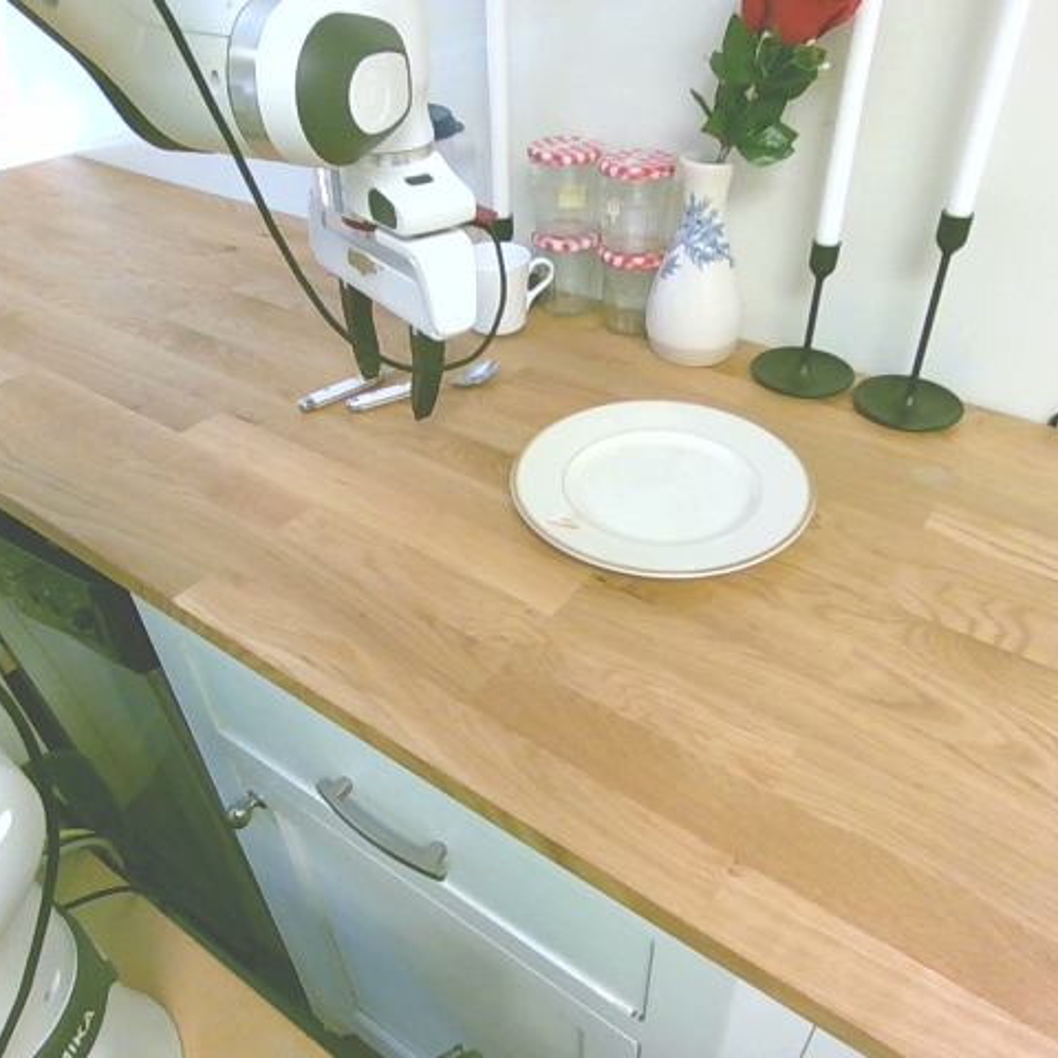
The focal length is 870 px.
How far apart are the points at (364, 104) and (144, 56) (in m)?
0.130
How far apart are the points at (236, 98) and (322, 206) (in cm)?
19.8
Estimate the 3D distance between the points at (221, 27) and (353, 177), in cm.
12.8
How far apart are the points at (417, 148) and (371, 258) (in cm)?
9.6
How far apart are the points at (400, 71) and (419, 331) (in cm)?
18.8
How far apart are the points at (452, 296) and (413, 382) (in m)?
0.107
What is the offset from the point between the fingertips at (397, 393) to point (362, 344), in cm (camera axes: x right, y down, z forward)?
-3.1, -4.3, -0.2
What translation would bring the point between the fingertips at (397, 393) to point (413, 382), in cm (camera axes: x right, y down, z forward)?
2.4, -0.1, -5.4
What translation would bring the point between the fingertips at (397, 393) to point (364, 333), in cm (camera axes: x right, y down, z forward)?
-2.8, -5.2, -0.7
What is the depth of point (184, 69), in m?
0.510
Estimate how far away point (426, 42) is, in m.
0.595
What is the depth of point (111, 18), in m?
0.485
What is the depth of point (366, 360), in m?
0.783
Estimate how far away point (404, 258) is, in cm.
64.5
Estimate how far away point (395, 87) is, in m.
0.545
